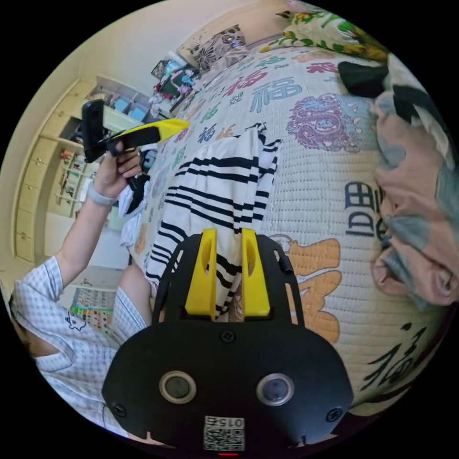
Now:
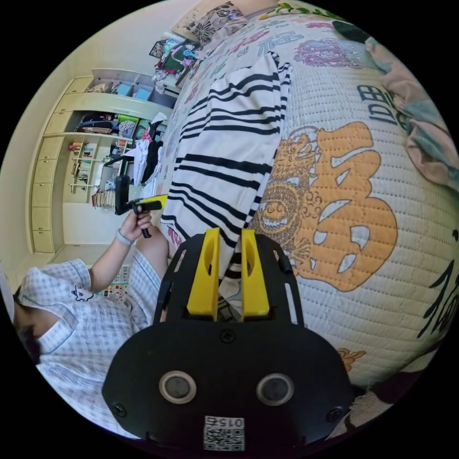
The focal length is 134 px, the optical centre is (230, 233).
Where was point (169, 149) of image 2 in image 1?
[155, 190]
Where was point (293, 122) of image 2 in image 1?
[271, 225]
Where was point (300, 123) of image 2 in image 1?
[278, 228]
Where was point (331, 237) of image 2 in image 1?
hidden
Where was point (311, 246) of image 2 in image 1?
hidden
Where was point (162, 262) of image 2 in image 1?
[145, 303]
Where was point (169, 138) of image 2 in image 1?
[156, 176]
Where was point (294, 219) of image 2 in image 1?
hidden
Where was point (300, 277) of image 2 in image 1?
hidden
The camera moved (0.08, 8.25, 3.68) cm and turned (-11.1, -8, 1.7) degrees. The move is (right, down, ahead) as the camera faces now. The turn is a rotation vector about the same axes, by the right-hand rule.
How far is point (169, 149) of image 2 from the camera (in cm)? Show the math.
Match in image 1: (155, 190)
Lens distortion: too large to triangulate
Depth by eye: about 49.3 cm
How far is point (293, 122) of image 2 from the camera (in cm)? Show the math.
Match in image 1: (271, 225)
Lens distortion: too large to triangulate
Depth by eye: about 10.9 cm
